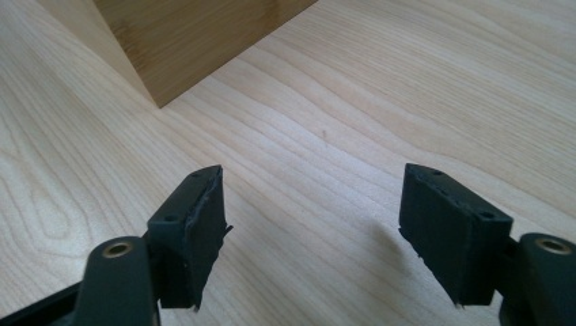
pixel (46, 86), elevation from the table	0.0 cm
